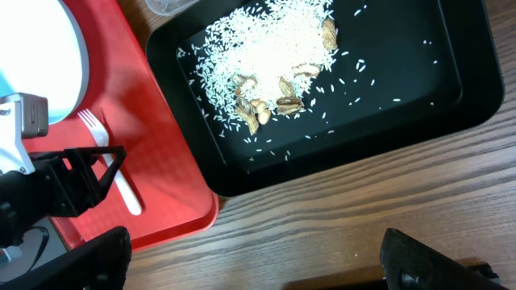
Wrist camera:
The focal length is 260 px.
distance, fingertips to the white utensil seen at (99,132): 33.1 centimeters
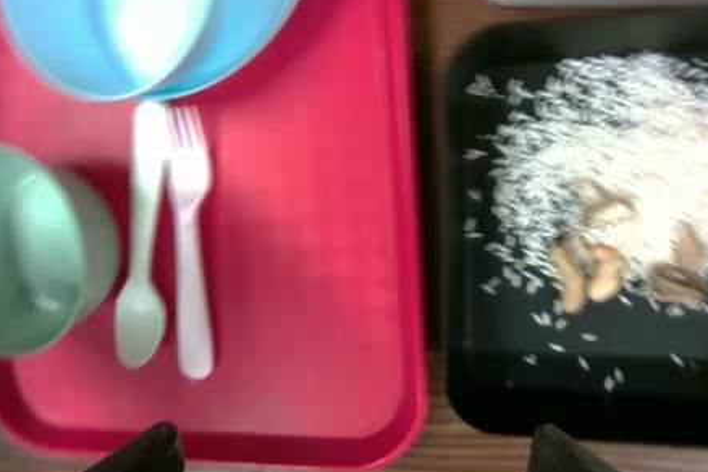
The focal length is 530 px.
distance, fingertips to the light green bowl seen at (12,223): 33.2 centimeters
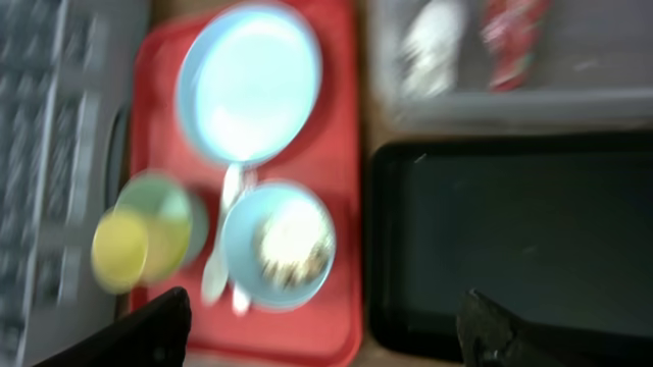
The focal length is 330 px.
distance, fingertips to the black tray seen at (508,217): 25.5 centimeters
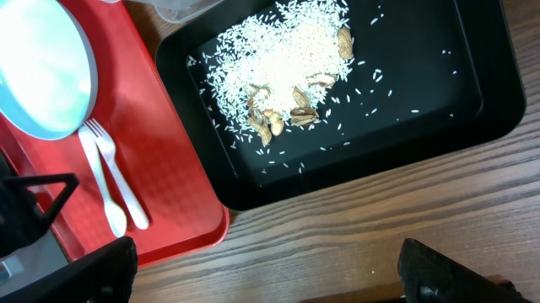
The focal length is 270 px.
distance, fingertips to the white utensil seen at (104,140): 33.1 centimeters
